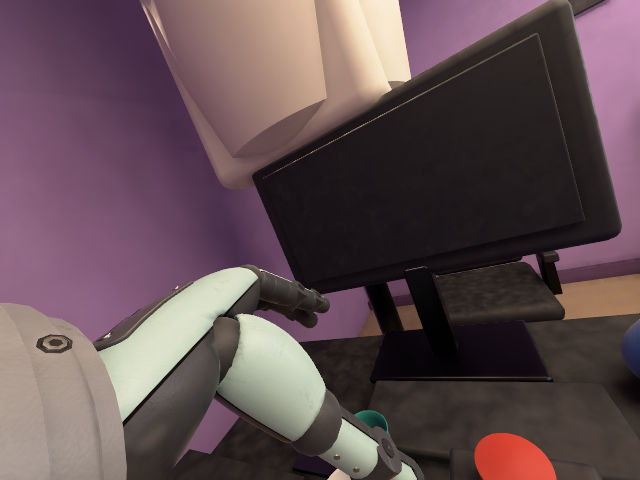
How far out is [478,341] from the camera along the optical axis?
61.0 cm

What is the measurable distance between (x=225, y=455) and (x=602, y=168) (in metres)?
0.933

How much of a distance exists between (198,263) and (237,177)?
25.28 inches

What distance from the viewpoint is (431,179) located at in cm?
50.3

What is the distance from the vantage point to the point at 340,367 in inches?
29.37

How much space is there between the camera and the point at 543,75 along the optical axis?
39.6cm

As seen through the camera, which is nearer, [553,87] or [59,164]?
[553,87]

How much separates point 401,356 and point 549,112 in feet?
1.921

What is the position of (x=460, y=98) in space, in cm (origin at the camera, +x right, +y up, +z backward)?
(24.6, 24.8, -44.8)

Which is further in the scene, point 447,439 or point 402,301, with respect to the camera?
point 402,301

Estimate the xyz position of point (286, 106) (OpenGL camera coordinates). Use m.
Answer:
(-0.071, 0.284, -0.543)

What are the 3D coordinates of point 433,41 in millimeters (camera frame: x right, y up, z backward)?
(826, 1444, -1860)

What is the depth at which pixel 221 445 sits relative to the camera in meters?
0.634

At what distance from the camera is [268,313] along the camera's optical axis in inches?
57.53

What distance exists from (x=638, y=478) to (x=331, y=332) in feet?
5.665

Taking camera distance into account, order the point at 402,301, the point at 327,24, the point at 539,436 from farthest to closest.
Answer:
the point at 402,301
the point at 327,24
the point at 539,436

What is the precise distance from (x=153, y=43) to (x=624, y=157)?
9.312ft

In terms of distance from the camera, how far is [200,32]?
21.17 inches

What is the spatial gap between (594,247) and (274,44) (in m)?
2.462

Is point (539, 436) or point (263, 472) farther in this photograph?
point (263, 472)

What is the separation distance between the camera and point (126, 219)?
3.204 ft

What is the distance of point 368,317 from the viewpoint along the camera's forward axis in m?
2.552

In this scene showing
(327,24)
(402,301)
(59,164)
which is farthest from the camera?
(402,301)
